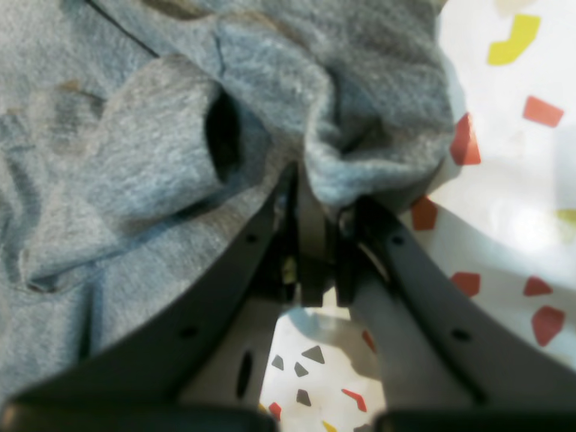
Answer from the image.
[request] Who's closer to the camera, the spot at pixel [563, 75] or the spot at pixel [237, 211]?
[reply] The nearer one is the spot at pixel [563, 75].
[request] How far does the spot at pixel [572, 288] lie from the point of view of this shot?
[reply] Its depth is about 0.079 m.
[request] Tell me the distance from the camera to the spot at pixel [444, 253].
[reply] 0.095 m from the camera.
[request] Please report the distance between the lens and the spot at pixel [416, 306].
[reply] The camera is 0.061 m from the spot at pixel [416, 306].
